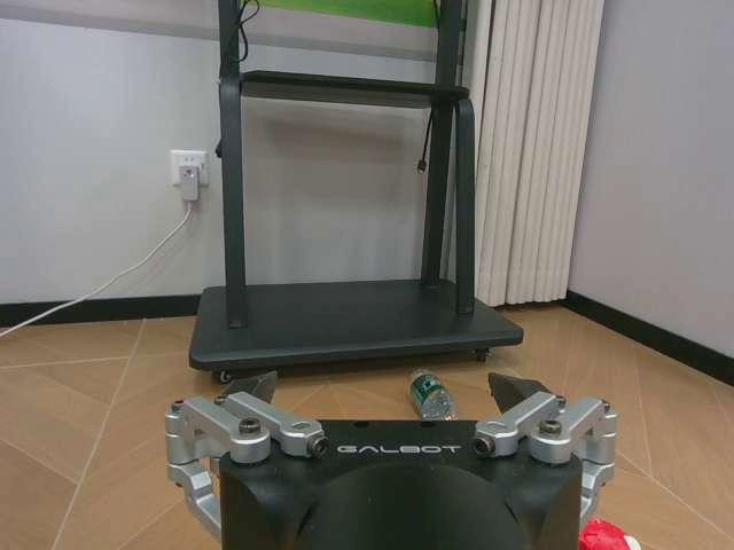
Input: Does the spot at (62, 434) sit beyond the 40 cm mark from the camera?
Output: yes
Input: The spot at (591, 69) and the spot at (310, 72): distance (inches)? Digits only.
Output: 29.7
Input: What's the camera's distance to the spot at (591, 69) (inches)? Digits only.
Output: 47.2
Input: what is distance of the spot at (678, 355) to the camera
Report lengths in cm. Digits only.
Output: 106.3
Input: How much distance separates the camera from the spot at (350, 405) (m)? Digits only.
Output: 0.823
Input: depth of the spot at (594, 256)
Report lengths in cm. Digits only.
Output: 129.1
